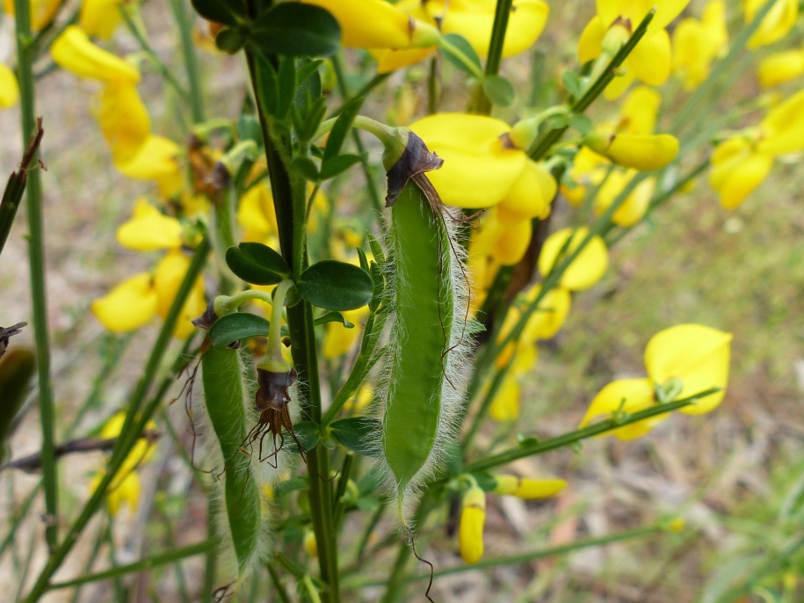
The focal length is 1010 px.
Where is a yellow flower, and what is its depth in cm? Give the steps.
Position in the image: (468, 18)
Edges: (373, 52), (549, 7)
Apparent size = sqrt((549 - 373)**2 + (52 - 7)**2) = 182 px
Actual size ~ 2.8 cm
Distance = focal length * actual size / apparent size = 1010 * 2.8 / 182 = 15.5 cm
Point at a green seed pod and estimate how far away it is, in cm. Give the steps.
Position in the image: (423, 338)
Edges: (404, 522), (415, 182)
Apparent size = sqrt((415 - 404)**2 + (522 - 182)**2) = 340 px
Actual size ~ 3.9 cm
Distance = focal length * actual size / apparent size = 1010 * 3.9 / 340 = 11.6 cm
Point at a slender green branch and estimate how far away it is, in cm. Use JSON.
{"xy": [111, 468], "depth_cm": 16.8}
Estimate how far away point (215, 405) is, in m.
0.119
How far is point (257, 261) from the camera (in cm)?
10.9
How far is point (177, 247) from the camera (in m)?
0.191
